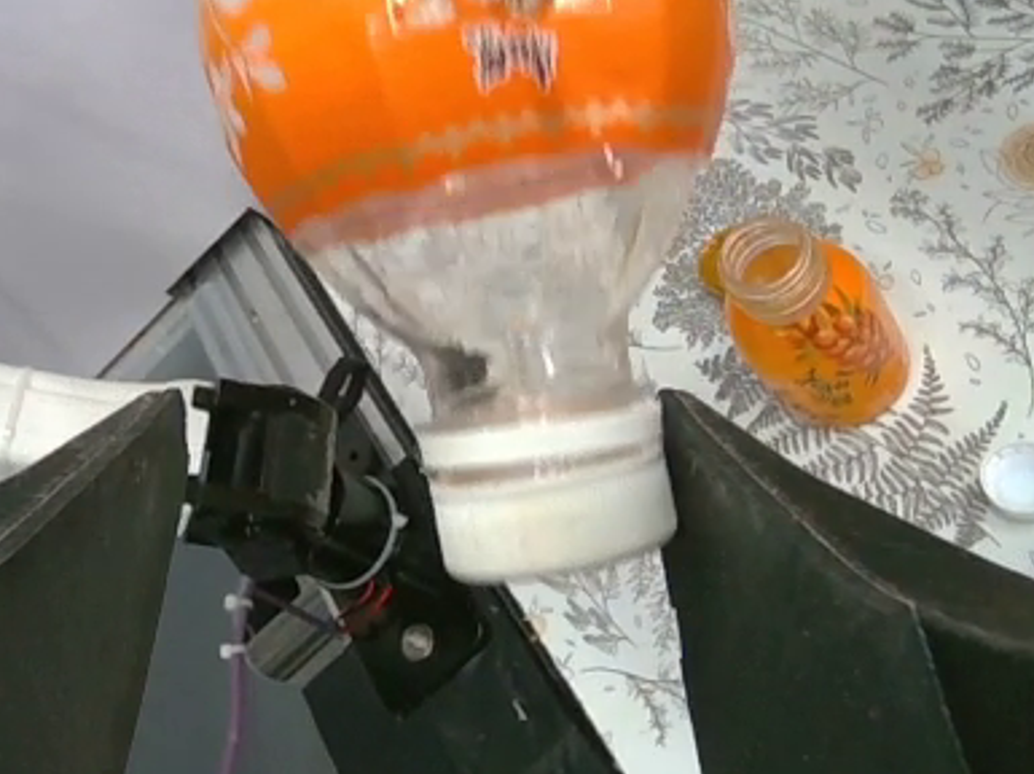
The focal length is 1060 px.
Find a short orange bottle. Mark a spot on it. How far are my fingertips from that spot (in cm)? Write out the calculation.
Where the fingertips would meet: at (415, 419), depth ≈ 14.9 cm
Short orange bottle: at (815, 326), depth ≈ 42.3 cm
Ahead = object depth − fingertip depth = 42.3 − 14.9 = 27.4 cm
Right of the fingertips ≈ 15.8 cm
Down from the fingertips ≈ -0.2 cm
Total distance = √(ahead² + right² + down²) = √(27.4² + 15.8² + (-0.2)²) = 31.6 cm
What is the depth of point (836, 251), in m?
0.436
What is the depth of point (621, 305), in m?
0.125
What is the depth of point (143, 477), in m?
0.128
